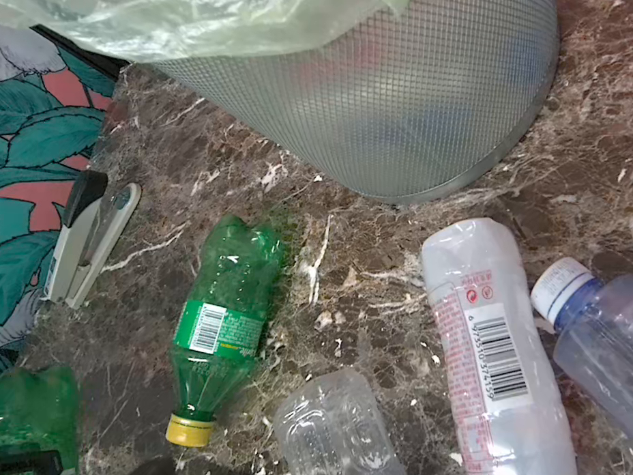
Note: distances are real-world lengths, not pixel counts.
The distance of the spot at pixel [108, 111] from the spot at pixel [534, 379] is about seventy-four centimetres.
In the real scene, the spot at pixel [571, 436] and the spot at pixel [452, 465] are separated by eight centimetres, point to point.
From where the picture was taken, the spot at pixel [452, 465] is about twenty-six centimetres away.
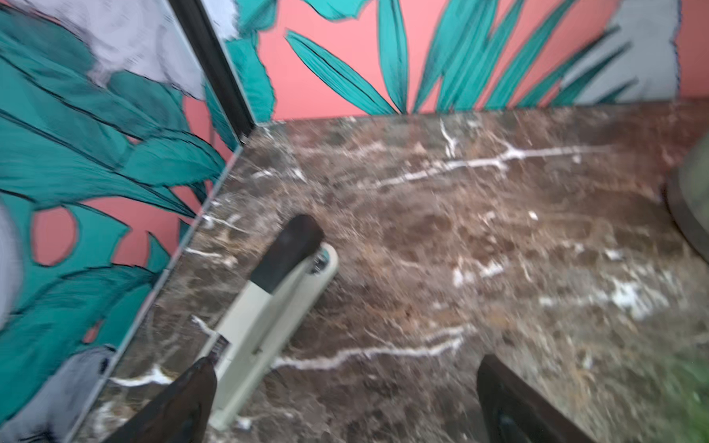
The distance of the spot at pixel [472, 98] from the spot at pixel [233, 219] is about thirty-six centimetres.
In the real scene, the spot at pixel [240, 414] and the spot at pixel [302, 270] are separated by ten centimetres, point to point.
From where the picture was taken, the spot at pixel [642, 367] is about eighteen centimetres away.
